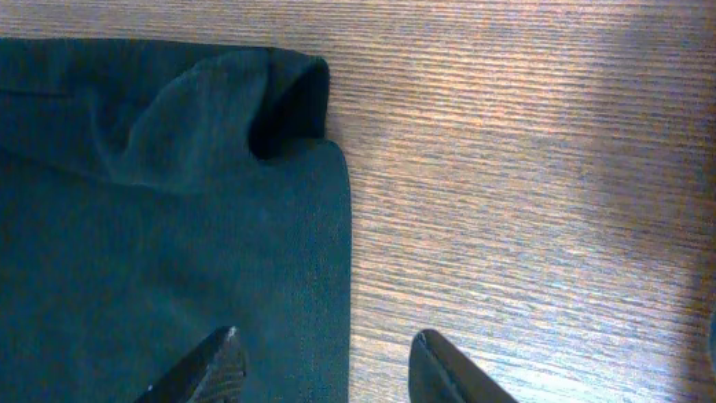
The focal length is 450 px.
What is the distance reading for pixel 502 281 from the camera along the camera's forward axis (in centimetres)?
17.9

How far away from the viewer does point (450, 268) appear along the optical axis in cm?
18.3

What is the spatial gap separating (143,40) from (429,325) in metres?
0.184

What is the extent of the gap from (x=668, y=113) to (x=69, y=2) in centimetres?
27.5

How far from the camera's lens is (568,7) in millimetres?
178

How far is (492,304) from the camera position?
180mm

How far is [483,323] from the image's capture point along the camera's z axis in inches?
7.09

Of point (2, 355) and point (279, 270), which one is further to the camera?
point (2, 355)

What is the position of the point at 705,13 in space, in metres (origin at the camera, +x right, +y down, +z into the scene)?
(0.127, -0.069, 0.170)

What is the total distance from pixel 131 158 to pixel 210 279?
0.216ft

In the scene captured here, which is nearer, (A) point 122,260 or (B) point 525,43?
(B) point 525,43

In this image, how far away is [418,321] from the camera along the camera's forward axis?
0.603 ft

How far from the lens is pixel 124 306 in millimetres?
202

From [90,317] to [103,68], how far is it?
0.394 ft

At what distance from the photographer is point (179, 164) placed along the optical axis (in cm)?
18.8

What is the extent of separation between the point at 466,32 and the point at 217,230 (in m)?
0.134

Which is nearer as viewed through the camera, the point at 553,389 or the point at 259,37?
the point at 553,389

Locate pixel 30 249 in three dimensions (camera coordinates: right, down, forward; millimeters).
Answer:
(-164, 24, 212)

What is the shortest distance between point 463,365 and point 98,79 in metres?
0.211

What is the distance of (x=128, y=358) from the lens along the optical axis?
20.2 centimetres

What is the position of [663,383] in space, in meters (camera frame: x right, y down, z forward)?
(0.109, 0.065, 0.170)
